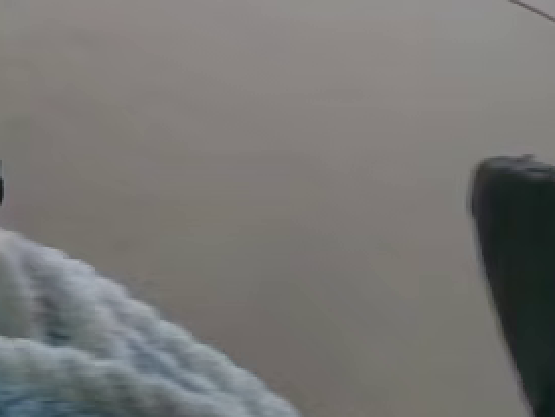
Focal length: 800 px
1. Which is nearer to the camera, would you say: point (152,221) or point (537,110)?
point (152,221)
2. What distance is point (63,63) from the camera at?
approx. 20 cm
3. Tell me the distance from the viewpoint to point (260,181).
approx. 19 cm
4. From this vantage point, how far off is point (371,132)?
approx. 21 cm
5. Depth to point (274,243), please.
approx. 18 cm
6. From the camera's point of view, is point (225,41) more than 10 cm away? Reply YES or NO.
YES
7. How far from point (537,110) is point (225,41)?
approx. 8 cm
